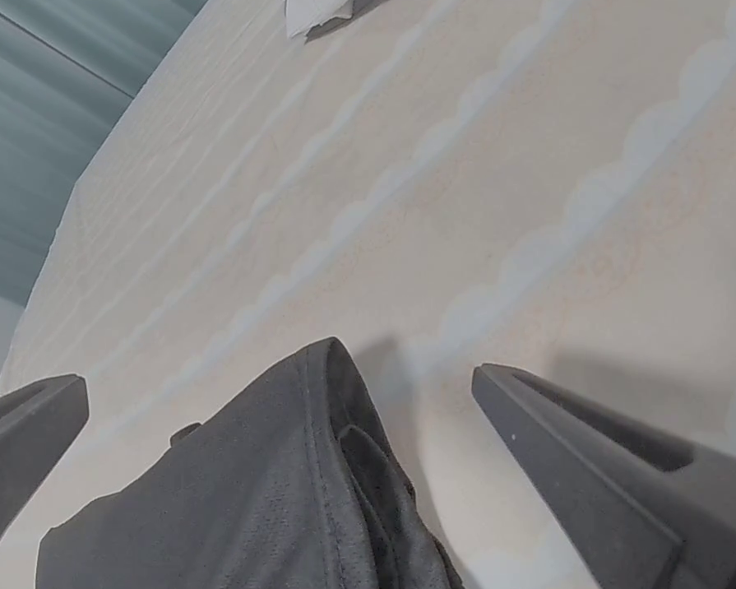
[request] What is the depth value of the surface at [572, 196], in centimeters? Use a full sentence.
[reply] The surface at [572, 196] appears at a camera distance of 13.9 centimetres.
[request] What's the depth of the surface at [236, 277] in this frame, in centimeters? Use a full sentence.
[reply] The camera is separated from the surface at [236, 277] by 26.3 centimetres.
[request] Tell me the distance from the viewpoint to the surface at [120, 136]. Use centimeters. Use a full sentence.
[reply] The surface at [120, 136] sits 92.5 centimetres from the camera.
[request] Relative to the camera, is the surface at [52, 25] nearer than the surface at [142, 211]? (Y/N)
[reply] N
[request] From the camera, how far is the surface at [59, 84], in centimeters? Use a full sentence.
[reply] The camera is separated from the surface at [59, 84] by 119.2 centimetres.
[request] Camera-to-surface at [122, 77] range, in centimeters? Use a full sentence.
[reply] The surface at [122, 77] sits 126.1 centimetres from the camera.
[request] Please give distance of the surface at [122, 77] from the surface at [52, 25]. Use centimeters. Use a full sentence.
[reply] As the crow flies, the surface at [122, 77] to the surface at [52, 25] is 33.5 centimetres.
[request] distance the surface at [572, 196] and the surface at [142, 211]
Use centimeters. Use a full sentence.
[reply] The surface at [142, 211] lies at a distance from the surface at [572, 196] of about 48.1 centimetres.
